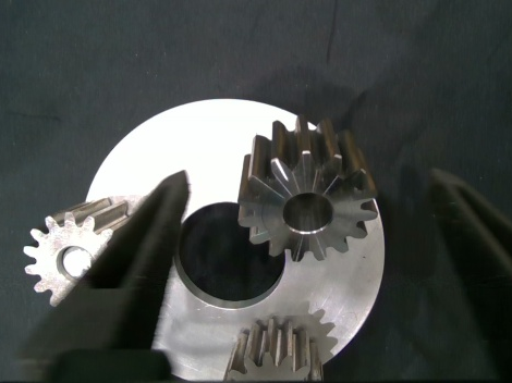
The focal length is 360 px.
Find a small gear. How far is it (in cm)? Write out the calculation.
Position in the image: (308, 190)
Endpoints: (240, 188), (376, 188)
Size in pixels = 376 - 240 = 136 px
Real size ≈ 4.3 cm
Distance from the camera = focal length × real size / size in pixels = 360 × 4.3 / 136 = 11.4 cm
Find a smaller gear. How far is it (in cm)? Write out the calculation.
Position in the image: (275, 355)
Endpoints: (233, 349), (317, 349)
Size in pixels = 317 - 233 = 84 px
Real size ≈ 3.7 cm
Distance from the camera = focal length × real size / size in pixels = 360 × 3.7 / 84 = 15.9 cm
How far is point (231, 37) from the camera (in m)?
0.15
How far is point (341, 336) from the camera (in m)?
0.16
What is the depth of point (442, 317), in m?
0.17
